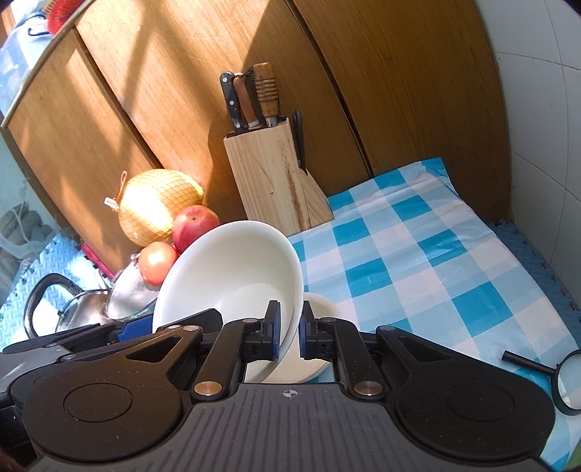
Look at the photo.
* **point (334, 141) observed depth:** 48.9 cm.
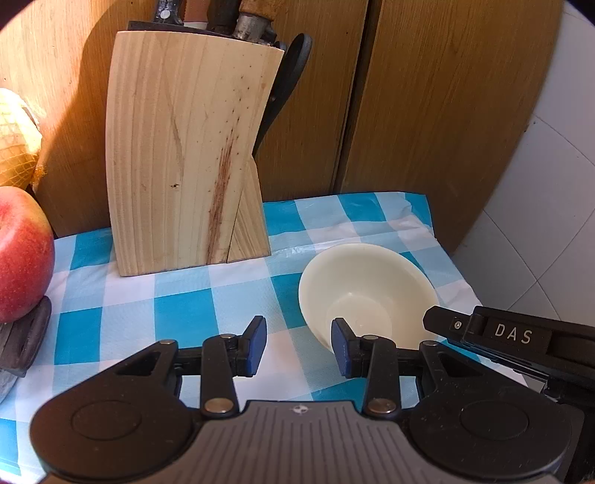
* **point (430, 150) observed depth:** 33.4 cm.
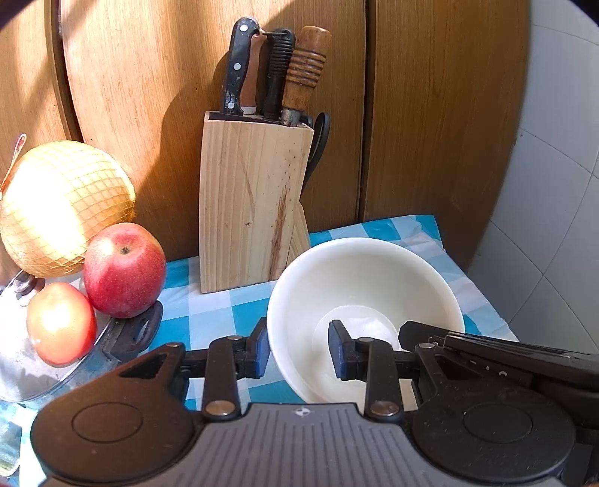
* **point (220, 228) observed depth:** 30.0 cm.
